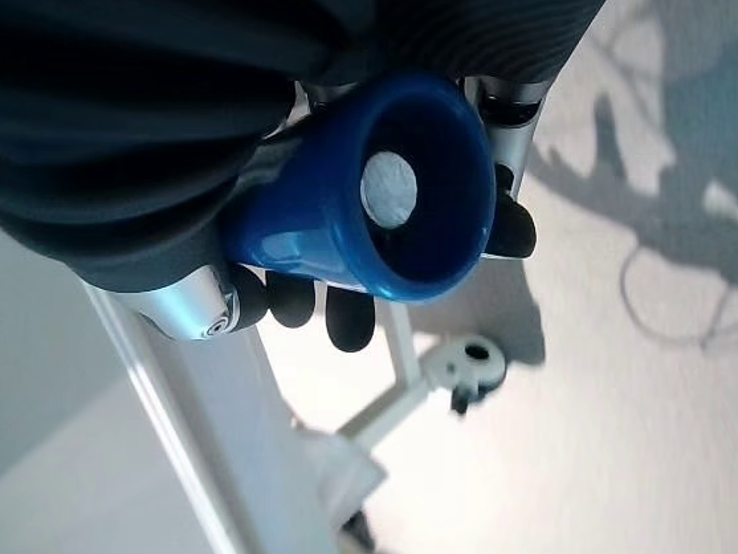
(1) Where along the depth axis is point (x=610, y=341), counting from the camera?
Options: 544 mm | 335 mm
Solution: 544 mm
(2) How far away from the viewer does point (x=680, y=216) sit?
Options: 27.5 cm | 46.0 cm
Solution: 46.0 cm
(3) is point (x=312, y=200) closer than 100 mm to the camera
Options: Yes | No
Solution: Yes
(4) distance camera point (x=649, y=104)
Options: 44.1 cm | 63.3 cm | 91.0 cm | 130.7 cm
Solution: 44.1 cm
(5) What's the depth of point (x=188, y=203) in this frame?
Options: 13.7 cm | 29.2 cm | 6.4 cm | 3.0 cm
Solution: 6.4 cm
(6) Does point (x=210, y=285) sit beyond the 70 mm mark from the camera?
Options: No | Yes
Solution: Yes
